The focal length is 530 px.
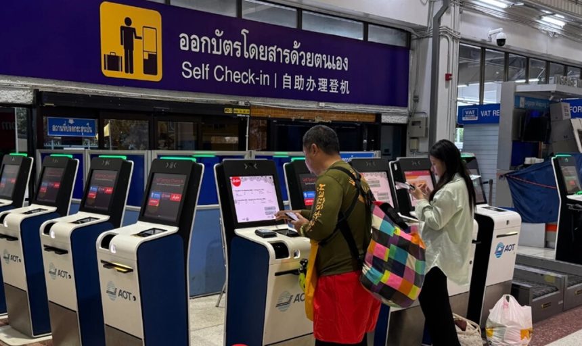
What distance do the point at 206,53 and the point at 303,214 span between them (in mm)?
4527

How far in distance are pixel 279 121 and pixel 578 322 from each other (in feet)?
15.0

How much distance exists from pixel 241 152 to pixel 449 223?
7.31ft

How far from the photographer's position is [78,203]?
482cm

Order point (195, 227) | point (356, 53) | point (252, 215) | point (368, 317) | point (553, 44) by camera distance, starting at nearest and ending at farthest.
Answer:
point (368, 317)
point (252, 215)
point (195, 227)
point (356, 53)
point (553, 44)

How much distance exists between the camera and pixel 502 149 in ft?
27.7

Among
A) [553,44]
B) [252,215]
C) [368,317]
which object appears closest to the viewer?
[368,317]

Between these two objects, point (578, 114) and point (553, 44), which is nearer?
point (578, 114)

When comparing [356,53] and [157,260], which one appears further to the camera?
[356,53]

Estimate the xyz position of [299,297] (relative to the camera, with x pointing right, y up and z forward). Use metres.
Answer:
(0.05, -0.68, 2.90)

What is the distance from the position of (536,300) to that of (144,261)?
335 centimetres

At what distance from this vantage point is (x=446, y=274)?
3.12 m

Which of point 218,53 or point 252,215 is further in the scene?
point 218,53

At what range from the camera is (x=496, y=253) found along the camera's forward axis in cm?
396

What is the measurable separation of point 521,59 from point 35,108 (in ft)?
31.6

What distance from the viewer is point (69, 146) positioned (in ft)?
19.4

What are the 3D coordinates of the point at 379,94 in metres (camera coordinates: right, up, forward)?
(1.45, 1.30, 8.70)

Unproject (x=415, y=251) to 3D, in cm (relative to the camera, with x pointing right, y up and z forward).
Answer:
(59, -37, 248)

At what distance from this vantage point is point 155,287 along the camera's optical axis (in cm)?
283

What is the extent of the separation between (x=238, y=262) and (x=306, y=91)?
519 centimetres

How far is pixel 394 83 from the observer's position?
29.4 feet

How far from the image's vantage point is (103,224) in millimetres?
3354

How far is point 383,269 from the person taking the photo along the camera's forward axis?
2.34 m
